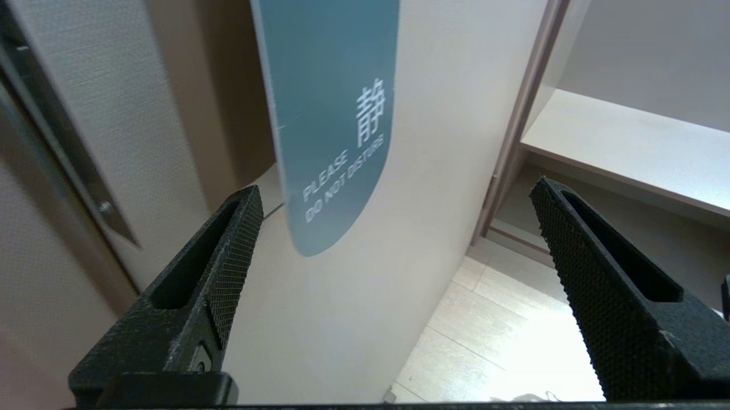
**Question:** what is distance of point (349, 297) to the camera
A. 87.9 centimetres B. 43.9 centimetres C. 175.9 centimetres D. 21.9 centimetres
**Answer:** B

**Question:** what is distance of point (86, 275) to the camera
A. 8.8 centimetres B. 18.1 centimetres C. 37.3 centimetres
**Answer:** B

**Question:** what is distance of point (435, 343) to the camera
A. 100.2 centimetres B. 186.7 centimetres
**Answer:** A

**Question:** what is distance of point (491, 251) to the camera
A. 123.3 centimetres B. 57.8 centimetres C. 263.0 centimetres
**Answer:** A

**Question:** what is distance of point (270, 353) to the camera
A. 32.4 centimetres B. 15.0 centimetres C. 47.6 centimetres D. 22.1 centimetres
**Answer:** A

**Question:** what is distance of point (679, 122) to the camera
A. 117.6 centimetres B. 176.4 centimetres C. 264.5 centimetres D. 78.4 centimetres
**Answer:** A

